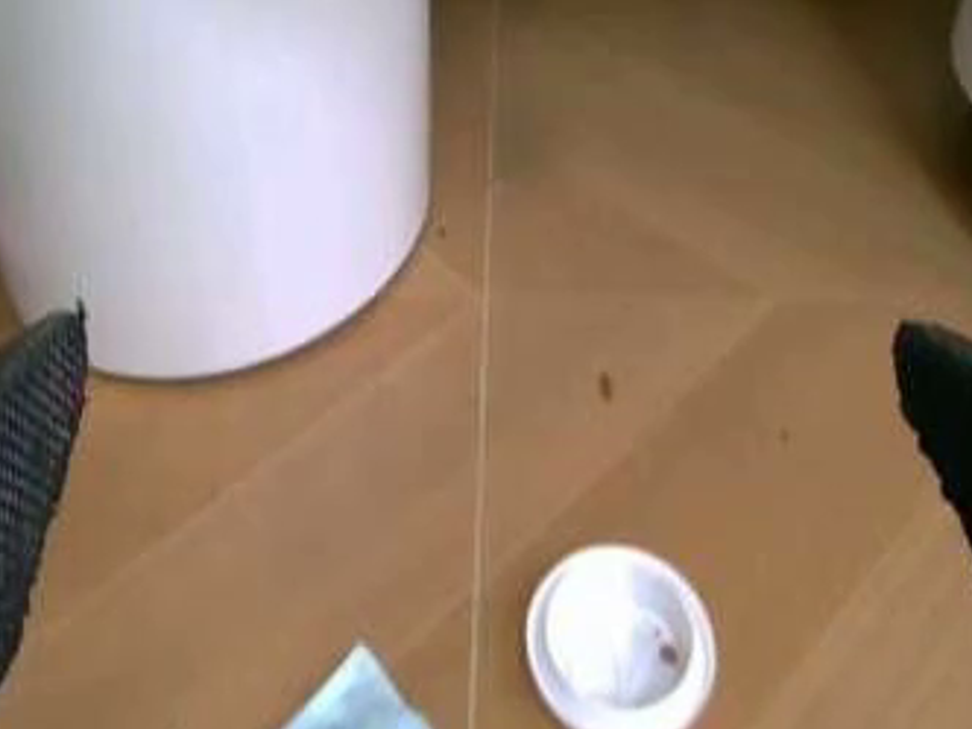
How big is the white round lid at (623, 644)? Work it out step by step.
Real size: about 10.5 cm
Edge pixels: (555, 713), (685, 583)
Size in the image = sqrt((685 - 555)^2 + (713 - 583)^2) = 184 px
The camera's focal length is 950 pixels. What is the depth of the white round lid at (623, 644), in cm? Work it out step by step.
Distance = focal length * real size / size in the image = 950 * 10.5 / 184 = 54.2 cm
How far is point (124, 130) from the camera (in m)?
0.64
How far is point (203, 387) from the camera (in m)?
0.73
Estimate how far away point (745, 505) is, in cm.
63.1
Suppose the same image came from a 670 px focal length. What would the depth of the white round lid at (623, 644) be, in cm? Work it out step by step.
Distance = focal length * real size / size in the image = 670 * 10.5 / 184 = 38.2 cm
